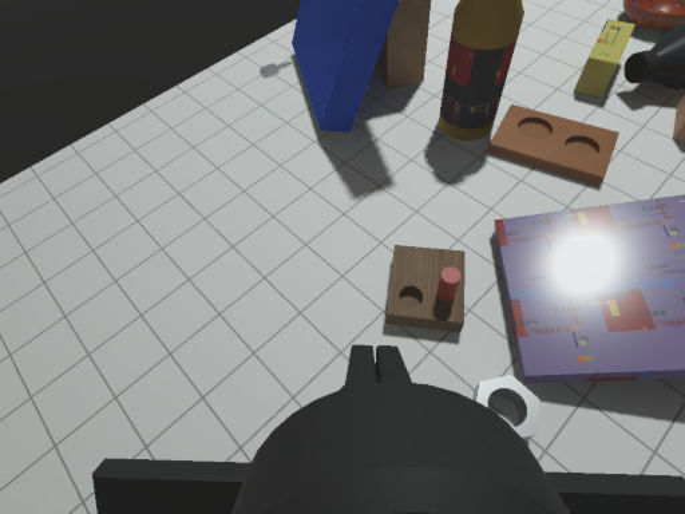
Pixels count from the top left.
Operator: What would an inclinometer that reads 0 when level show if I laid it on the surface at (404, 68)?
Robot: 90 deg
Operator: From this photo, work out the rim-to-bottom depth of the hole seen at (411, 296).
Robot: 0.9 centimeters
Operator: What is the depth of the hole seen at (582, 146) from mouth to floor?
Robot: 0.6 centimeters
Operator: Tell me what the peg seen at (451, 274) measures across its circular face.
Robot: 1.4 centimeters
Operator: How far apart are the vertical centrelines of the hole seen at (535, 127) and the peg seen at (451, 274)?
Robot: 22.0 centimeters
